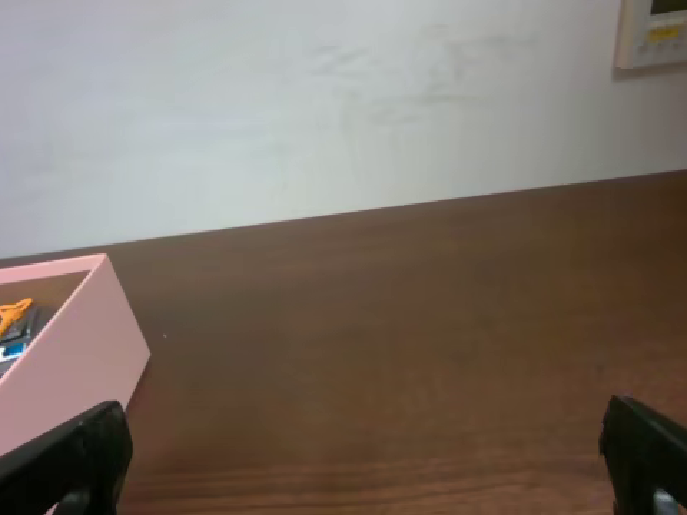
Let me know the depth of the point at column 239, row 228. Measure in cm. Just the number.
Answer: 63.6
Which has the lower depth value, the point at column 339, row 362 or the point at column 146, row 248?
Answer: point at column 339, row 362
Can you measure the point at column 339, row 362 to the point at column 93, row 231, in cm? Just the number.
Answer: 45.0
